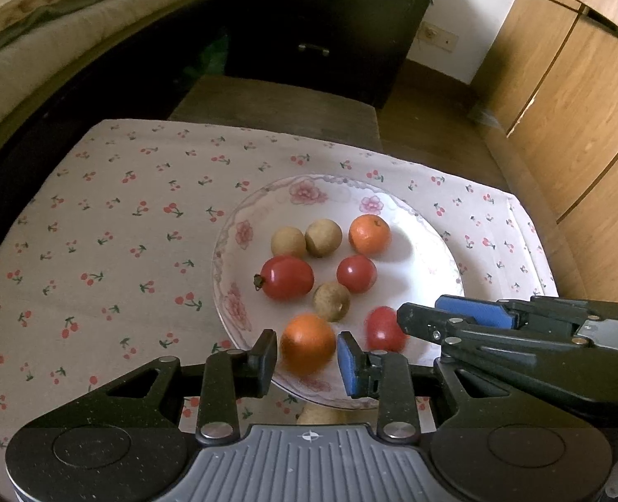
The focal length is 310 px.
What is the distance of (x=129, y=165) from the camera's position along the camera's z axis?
0.871 ft

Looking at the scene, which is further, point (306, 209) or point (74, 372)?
point (306, 209)

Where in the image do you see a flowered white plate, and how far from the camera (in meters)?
(219, 273), 0.186 meters

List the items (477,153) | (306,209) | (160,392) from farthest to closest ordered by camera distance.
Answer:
(477,153) > (306,209) > (160,392)

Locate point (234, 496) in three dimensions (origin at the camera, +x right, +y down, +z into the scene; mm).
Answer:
(-13, 42, 40)

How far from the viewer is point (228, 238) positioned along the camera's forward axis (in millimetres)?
205

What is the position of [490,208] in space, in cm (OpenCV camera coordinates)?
(22.9, -5.7, 34.1)

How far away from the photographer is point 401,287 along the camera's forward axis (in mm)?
241

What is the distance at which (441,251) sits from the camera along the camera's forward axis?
0.240 m

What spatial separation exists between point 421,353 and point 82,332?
24.0 centimetres

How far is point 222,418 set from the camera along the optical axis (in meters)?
0.063

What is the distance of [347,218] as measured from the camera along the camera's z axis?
26.5 centimetres

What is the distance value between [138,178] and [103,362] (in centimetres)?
17.4

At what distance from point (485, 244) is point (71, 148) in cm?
48.5

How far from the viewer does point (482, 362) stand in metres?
0.088

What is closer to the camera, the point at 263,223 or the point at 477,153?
the point at 263,223

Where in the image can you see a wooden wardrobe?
(580, 112)

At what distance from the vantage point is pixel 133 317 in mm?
186

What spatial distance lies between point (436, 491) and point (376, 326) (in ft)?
0.497
